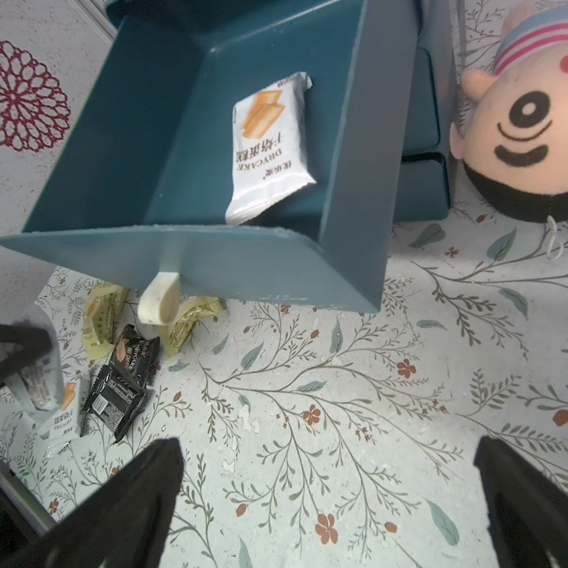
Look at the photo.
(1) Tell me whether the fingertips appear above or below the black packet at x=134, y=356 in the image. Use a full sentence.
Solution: In the image, the fingertips are below the black packet at x=134, y=356.
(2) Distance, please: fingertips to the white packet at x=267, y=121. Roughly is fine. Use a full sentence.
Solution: The Euclidean distance from the gripper fingertips to the white packet at x=267, y=121 is 159 millimeters.
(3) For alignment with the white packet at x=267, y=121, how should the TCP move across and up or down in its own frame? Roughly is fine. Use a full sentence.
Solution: To line the gripper up with the white packet at x=267, y=121 in its own frame, it should move 35 millimeters to the left and 82 millimeters up.
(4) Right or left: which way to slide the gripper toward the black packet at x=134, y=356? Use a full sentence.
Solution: To reach the black packet at x=134, y=356, the hand has to go left.
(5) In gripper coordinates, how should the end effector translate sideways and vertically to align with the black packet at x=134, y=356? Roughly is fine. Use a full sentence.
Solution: The alignment correction needed for the black packet at x=134, y=356 in the end effector's frame is 229 millimeters to the left and 154 millimeters down.
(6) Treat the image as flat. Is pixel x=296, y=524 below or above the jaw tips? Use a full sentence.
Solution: Pixel x=296, y=524 appears below the jaw tips in the image.
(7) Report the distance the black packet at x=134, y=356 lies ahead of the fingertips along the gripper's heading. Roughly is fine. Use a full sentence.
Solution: Along the tool axis, the black packet at x=134, y=356 sits beyond the tool tip by 231 millimeters.
